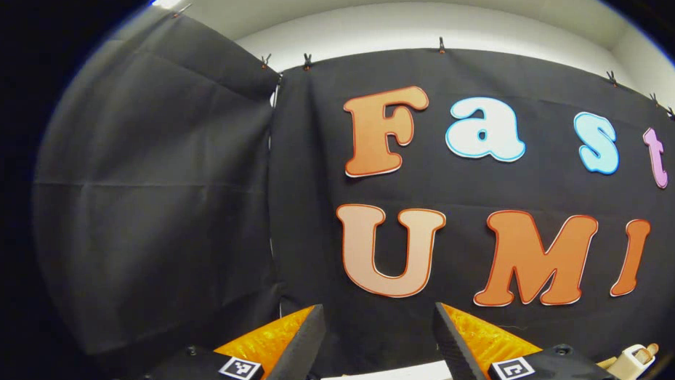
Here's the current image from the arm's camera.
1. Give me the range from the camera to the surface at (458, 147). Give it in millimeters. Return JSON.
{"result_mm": 587}
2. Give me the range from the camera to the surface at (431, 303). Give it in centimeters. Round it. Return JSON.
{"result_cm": 55}
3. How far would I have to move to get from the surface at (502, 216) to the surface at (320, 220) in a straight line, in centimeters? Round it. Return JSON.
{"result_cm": 59}
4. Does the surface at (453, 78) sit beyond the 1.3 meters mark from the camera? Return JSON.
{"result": false}
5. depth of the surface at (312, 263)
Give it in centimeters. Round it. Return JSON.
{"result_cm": 80}
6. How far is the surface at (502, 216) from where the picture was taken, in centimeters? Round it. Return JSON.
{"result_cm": 48}
